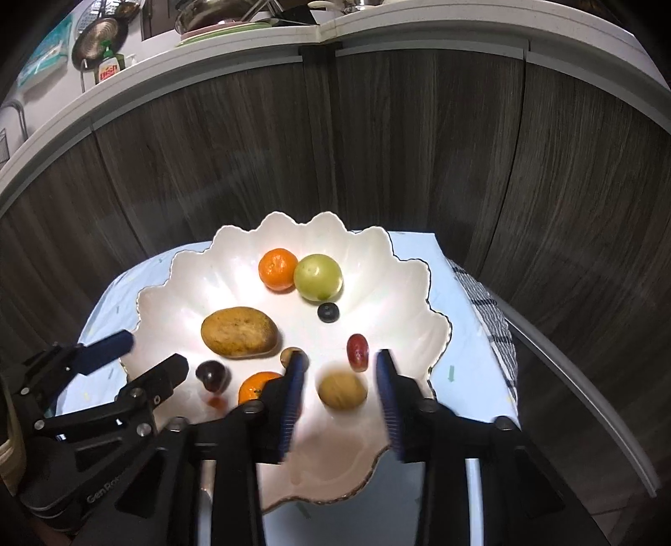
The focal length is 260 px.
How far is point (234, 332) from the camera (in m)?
0.212
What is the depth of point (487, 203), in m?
0.274
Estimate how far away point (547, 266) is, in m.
0.232
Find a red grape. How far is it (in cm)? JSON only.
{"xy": [357, 353], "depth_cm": 21.2}
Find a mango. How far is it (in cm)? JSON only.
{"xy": [239, 332], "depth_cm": 21.3}
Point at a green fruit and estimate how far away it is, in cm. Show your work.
Pixel: (318, 277)
Edge pixels: (293, 278), (343, 278)
Span in pixels = 343 - 293 = 50 px
Physical span ~ 4.9 cm
Depth = focal length * physical span / span in pixels = 260 * 4.9 / 50 = 25.5 cm
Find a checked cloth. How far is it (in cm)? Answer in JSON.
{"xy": [491, 319], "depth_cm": 24.6}
